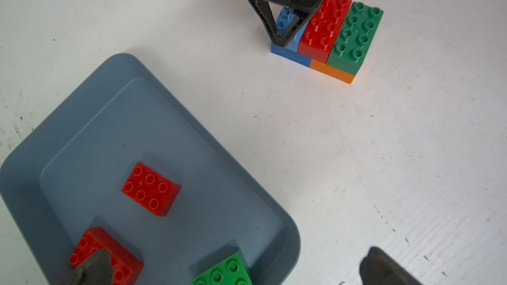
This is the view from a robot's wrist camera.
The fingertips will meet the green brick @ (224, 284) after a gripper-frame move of 13 mm left, 132 mm down and 73 mm forward.
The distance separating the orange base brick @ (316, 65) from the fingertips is 223 mm.
